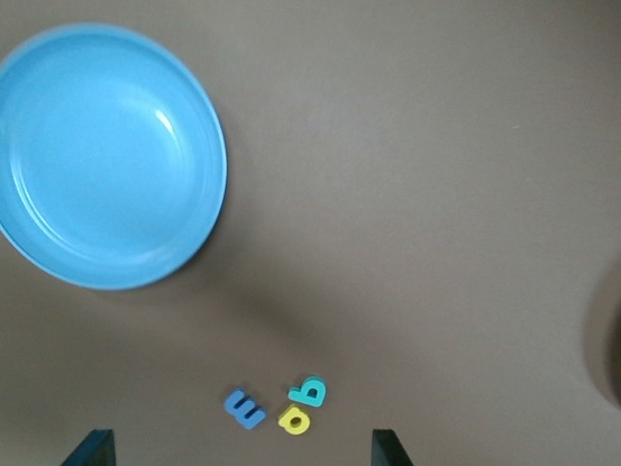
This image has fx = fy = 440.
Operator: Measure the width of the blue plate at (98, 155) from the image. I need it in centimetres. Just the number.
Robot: 20.0
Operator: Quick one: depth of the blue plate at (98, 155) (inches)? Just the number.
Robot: 13.9
